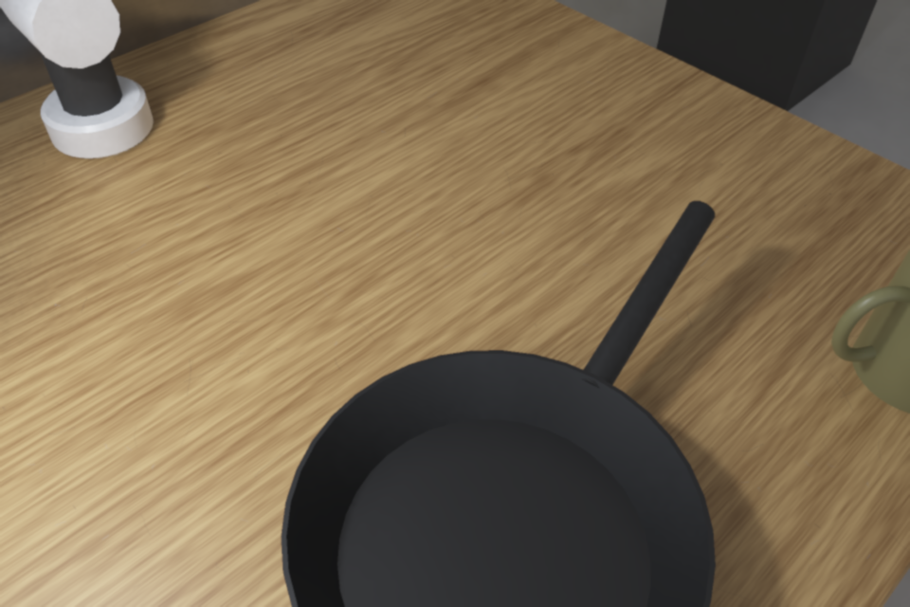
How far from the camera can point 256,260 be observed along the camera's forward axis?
0.653 meters

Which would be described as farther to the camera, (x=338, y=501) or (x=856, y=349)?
(x=856, y=349)

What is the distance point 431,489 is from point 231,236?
0.291 m

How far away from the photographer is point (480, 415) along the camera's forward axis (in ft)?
1.791

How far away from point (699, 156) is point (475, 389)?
0.356 metres

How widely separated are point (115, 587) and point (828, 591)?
0.415 m

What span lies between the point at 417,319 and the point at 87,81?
36.6 centimetres

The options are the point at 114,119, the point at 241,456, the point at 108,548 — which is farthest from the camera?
the point at 114,119

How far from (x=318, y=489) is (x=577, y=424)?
172 millimetres

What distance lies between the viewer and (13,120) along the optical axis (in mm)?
778

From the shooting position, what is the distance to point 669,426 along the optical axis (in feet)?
1.803

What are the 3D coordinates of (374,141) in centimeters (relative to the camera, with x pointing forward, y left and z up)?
(76.1, 7.5, 15.2)

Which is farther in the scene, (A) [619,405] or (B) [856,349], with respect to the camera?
(B) [856,349]

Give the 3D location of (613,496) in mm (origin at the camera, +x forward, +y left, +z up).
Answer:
(509, -100, -121)

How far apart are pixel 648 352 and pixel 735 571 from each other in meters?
0.168

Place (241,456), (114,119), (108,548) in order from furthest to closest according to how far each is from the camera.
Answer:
(114,119)
(241,456)
(108,548)

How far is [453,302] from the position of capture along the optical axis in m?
0.625

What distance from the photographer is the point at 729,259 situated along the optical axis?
2.164 feet

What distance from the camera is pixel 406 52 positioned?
86.8 centimetres

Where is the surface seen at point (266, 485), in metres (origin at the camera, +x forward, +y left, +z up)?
(0.516, 0.120, -0.116)

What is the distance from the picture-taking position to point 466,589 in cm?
46.8

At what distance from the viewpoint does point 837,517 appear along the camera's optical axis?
1.658 ft

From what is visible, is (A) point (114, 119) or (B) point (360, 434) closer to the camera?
(B) point (360, 434)
